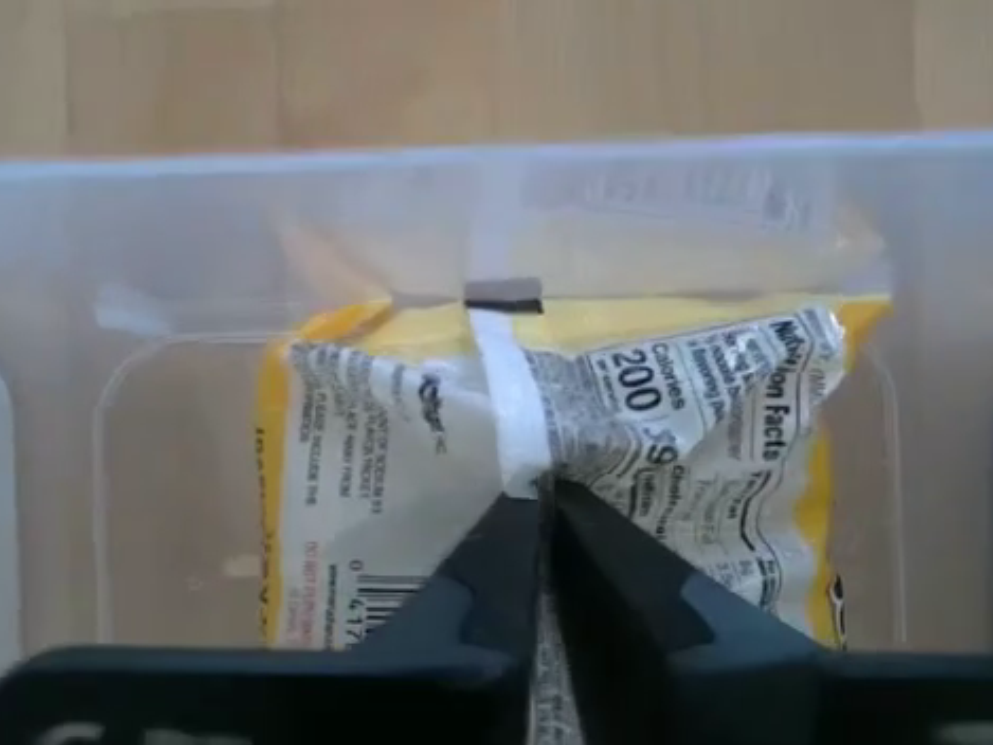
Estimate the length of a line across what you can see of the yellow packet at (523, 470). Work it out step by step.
Real size ≈ 10.3 cm
Opposite edges: (261, 472), (829, 469)
Apparent size = √((829 - 261)² + (472 - 469)²) = 568 px
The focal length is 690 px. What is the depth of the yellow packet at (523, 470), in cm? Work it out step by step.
Distance = focal length × real size / apparent size = 690 × 10.3 / 568 = 12.5 cm
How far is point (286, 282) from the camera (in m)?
0.154
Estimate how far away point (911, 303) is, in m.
0.165
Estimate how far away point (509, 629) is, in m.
0.062
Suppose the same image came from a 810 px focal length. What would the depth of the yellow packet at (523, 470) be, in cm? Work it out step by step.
Distance = focal length × real size / apparent size = 810 × 10.3 / 568 = 14.7 cm
